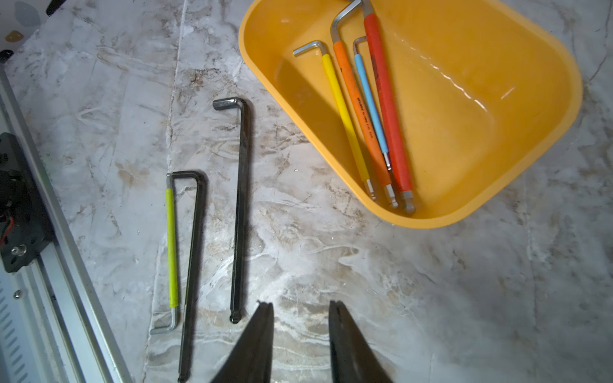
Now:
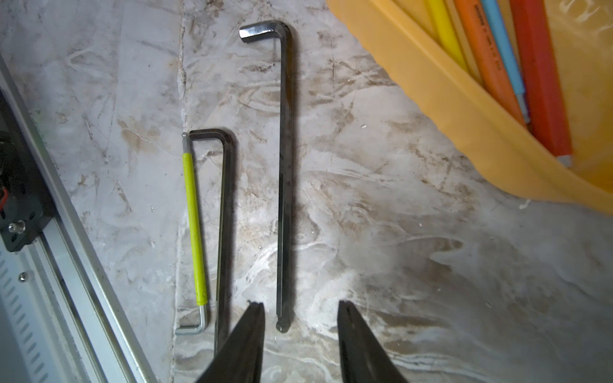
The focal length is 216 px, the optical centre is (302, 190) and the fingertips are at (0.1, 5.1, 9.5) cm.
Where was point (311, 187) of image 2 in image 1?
[260, 213]
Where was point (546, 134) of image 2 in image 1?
[397, 177]
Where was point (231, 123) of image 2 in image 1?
[204, 166]
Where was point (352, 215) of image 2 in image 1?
[287, 232]
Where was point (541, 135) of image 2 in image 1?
[396, 177]
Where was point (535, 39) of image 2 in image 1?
[390, 120]
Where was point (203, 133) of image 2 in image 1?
[183, 173]
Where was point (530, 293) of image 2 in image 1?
[400, 282]
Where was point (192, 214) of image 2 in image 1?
[170, 235]
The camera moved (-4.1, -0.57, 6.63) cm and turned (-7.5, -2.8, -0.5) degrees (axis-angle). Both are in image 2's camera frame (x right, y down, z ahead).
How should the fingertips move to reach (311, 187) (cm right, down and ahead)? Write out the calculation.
In image 1: (260, 213)
Lens distortion: small
Corrected for the turn = (260, 213) rotated by (7.5, 2.8, 0.5) degrees = (271, 184)
Disparity in x = 271 - 311 = -40 px
Pixels from centre = 271 - 302 = -31 px
Depth = (focal length * move right - pixels from centre * move ahead) / disparity = (216 * (-4.1) - (-31) * 6.63) / (-40) = (-885.6 - (-205.53)) / (-40) = -680.07 / (-40) = 17.0 cm
Right of the camera = (x - centre x) * depth / focal length = (311 - 302) * 17.0 / 216 = 0.7 cm
Down from the camera = (y - centre y) * depth / focal length = (187 - 190) * 17.0 / 216 = -0.2 cm
Offset = (right, down, depth) - fingertips = (0.7, -0.2, 17.0) - (0.1, 5.1, 9.5) = (0.6, -5.3, 7.5) cm
Is that point where the fingertips would close? no
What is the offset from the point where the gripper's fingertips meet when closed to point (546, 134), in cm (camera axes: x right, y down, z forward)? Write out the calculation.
In image 1: (397, 177)
Lens distortion: small
Corrected for the turn = (397, 177) rotated by (7.5, 2.8, 0.5) degrees = (412, 148)
Disparity in x = 412 - 546 = -134 px
Pixels from centre = 412 - 302 = 110 px
Depth = (focal length * move right - pixels from centre * move ahead) / disparity = (216 * (-4.1) - 110 * 6.63) / (-134) = (-885.6 - 729.3) / (-134) = -1614.9 / (-134) = 12.1 cm
Right of the camera: about 13.8 cm
Down from the camera: about -2.9 cm
Offset = (right, down, depth) - fingertips = (13.8, -2.9, 12.1) - (0.1, 5.1, 9.5) = (13.7, -8.0, 2.6) cm
Is that point where the fingertips would close? no
